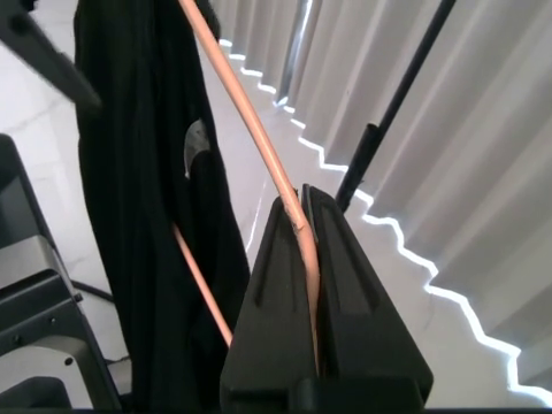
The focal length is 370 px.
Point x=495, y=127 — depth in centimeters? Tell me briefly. Looks like 111.0 cm.
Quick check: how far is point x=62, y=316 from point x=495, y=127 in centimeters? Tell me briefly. 119.0 cm or so.
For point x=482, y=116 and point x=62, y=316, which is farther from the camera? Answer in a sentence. Point x=482, y=116 is more distant.
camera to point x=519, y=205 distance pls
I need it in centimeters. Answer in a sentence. The depth is 111.5 cm.
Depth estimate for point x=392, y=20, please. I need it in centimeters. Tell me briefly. 128.8 cm from the camera.
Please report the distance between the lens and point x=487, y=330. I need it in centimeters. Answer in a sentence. It's about 129.7 cm away.
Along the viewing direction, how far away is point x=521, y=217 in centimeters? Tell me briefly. Roughly 112.3 cm from the viewpoint.
